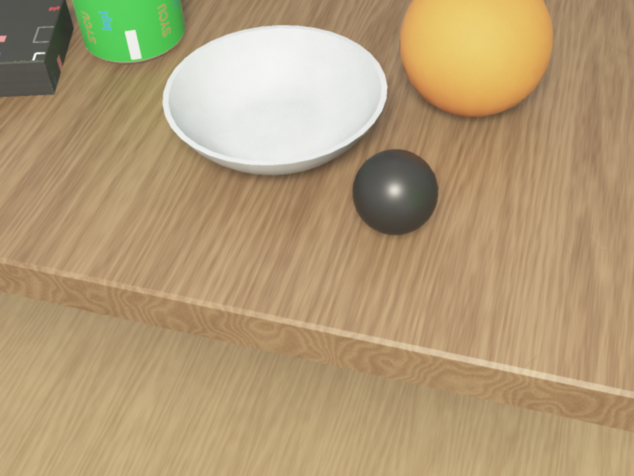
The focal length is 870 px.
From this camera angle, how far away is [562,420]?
1109 millimetres

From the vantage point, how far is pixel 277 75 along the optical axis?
20.53 inches

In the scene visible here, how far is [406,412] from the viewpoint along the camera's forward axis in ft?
3.693

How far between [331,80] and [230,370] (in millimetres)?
732

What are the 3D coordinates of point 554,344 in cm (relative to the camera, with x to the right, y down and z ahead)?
(10.7, 4.8, 39.4)

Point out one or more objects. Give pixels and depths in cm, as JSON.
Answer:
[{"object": "bowl", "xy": [275, 98], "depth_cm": 51.7}]

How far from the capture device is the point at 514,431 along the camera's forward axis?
43.33 inches

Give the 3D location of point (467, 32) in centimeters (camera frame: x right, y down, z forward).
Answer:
(7.8, -10.6, 44.8)

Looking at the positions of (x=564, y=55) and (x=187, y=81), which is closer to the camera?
(x=187, y=81)

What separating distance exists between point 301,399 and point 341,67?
0.709 metres

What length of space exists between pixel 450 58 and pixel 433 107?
2.36 inches

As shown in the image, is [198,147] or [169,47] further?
[169,47]

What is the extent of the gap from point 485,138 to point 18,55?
0.919ft

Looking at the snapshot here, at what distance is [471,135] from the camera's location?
493mm

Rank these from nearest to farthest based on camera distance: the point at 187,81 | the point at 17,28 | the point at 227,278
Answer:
the point at 227,278 → the point at 187,81 → the point at 17,28

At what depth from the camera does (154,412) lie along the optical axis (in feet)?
3.743

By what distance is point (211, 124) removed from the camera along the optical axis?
0.497 m

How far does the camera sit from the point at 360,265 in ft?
1.413
